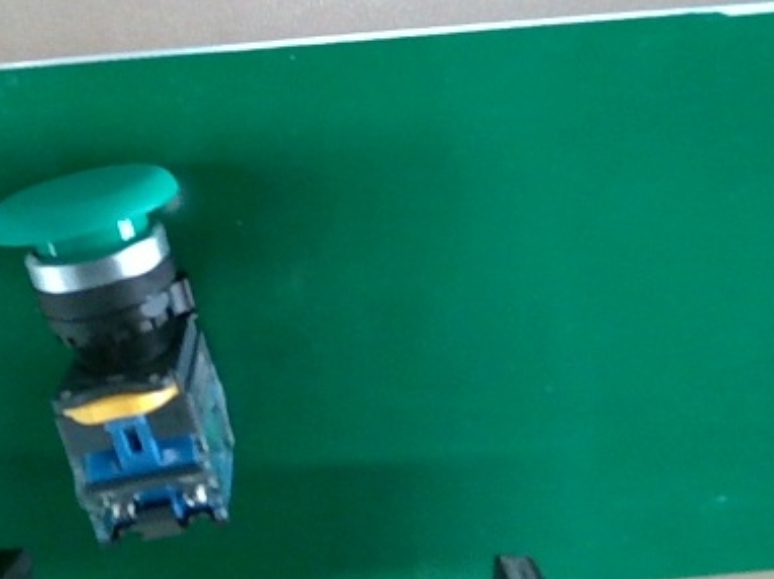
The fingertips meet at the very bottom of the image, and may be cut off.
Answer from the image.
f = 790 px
What side-to-side motion aligns the claw with the green-capped button @ [75, 217]?
A) 0.038 m left
B) 0.038 m right
A

